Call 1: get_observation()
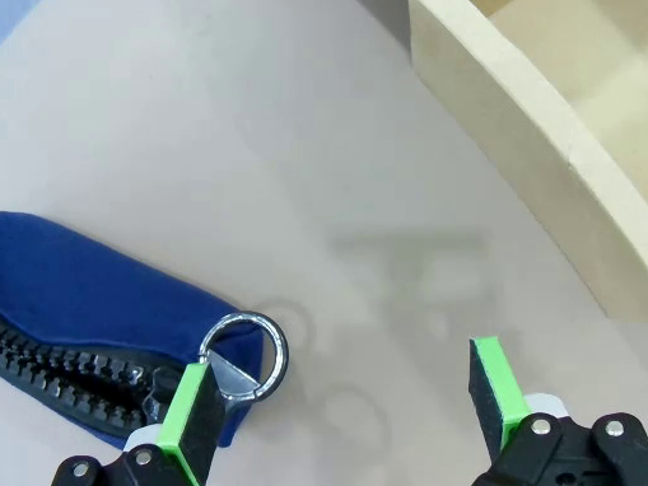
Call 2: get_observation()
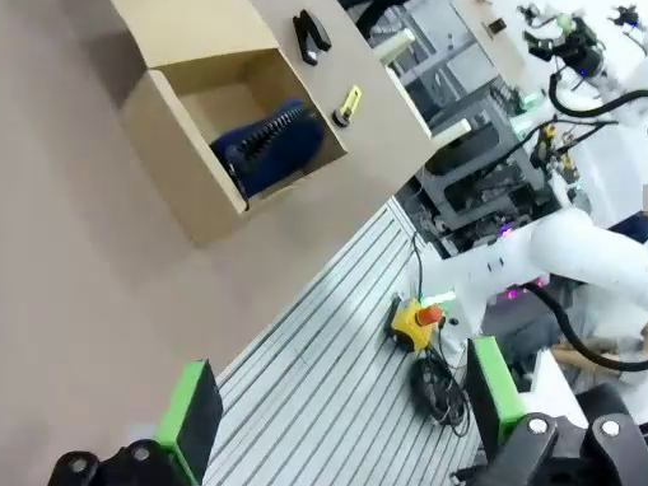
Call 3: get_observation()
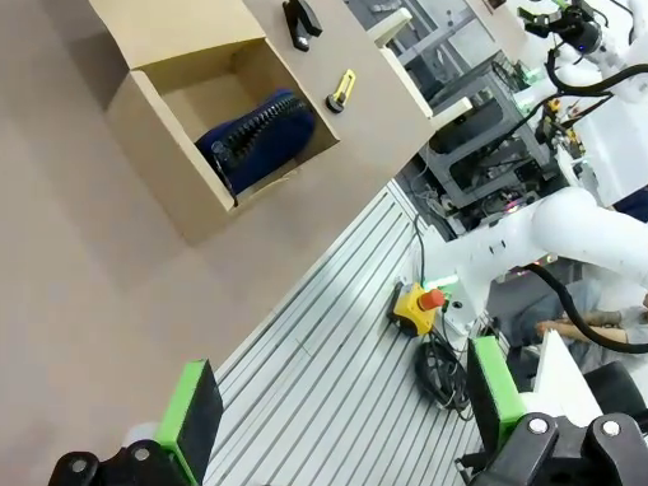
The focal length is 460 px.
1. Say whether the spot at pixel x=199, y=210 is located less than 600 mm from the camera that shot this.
Yes
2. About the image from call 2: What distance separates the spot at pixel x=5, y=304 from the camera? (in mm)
329 mm
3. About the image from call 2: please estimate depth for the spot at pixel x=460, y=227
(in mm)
2641 mm
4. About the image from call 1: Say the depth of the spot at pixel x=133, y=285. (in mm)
240 mm
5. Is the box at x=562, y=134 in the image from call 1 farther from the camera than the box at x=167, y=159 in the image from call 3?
No
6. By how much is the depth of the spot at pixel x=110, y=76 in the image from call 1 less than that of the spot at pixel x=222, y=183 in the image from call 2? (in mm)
157 mm
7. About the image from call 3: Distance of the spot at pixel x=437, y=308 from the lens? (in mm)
945 mm
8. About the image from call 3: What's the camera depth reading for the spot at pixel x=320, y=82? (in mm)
795 mm
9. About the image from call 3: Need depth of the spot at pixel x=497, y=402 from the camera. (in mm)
104 mm
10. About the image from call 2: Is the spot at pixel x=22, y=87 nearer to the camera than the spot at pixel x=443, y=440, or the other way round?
The spot at pixel x=22, y=87
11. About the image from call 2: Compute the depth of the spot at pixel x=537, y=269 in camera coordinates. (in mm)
851 mm
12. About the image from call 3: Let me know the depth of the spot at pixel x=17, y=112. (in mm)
399 mm
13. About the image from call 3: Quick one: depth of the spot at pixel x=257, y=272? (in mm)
554 mm
